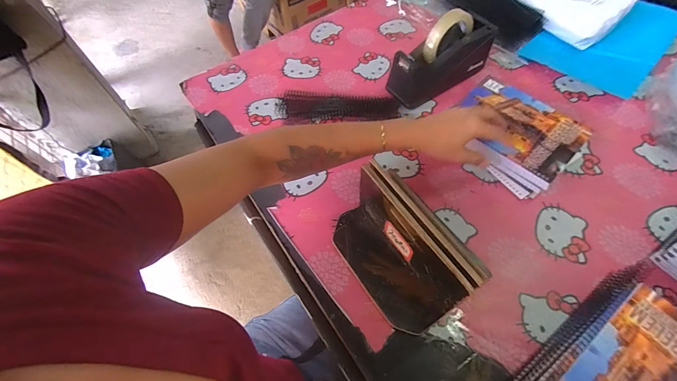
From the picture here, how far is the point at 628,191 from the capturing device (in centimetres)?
51.6

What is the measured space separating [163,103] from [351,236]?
86.71 inches

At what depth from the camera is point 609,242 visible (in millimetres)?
472

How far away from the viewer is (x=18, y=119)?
3.971 ft

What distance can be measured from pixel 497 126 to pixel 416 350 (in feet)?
1.09

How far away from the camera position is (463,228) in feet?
1.63

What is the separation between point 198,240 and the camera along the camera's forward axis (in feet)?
4.86

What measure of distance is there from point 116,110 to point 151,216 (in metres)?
1.47

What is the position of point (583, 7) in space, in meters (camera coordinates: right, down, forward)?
(0.502, -0.375, 0.663)

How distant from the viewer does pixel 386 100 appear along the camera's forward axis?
24.61 inches

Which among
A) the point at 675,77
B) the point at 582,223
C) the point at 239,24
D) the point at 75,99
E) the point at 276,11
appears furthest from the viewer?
the point at 239,24

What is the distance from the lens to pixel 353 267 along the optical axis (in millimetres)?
468

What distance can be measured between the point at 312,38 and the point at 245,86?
0.21 metres

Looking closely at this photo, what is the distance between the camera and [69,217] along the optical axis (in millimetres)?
217

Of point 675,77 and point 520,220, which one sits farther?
point 675,77

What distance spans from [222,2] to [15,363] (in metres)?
1.89

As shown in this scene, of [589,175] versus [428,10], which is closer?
[589,175]

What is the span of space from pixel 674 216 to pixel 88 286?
726mm

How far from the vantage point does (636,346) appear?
33.5 cm

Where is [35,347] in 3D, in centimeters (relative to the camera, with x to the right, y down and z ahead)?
(-16.0, 8.3, 17.1)

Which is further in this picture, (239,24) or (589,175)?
(239,24)

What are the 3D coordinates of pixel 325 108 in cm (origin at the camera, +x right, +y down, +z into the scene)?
(-2.5, -16.0, 63.6)

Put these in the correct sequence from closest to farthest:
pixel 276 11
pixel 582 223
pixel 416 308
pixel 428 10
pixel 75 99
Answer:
pixel 416 308
pixel 582 223
pixel 428 10
pixel 75 99
pixel 276 11
